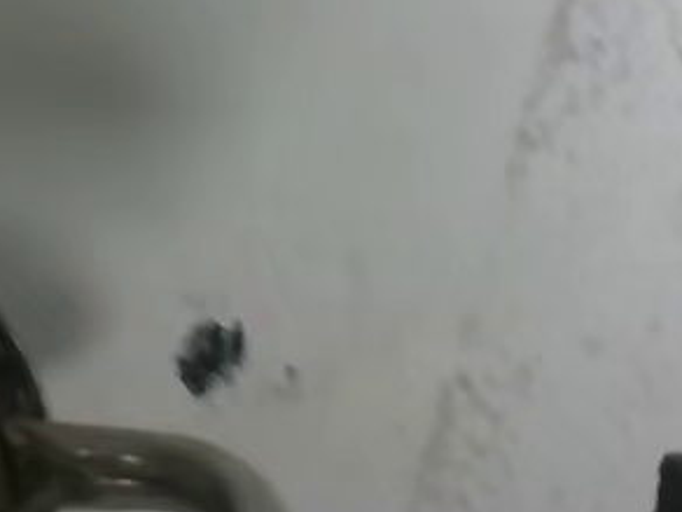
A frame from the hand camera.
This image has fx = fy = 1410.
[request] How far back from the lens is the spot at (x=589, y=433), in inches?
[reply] 8.5 inches
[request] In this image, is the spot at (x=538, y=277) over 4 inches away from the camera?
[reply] yes
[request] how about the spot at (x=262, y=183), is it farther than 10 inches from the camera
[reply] no
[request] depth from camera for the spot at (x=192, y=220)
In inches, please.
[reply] 7.7 inches
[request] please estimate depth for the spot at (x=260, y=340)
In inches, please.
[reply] 8.0 inches
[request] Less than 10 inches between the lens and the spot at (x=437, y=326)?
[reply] yes
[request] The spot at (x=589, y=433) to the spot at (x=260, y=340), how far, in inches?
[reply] 2.0 inches
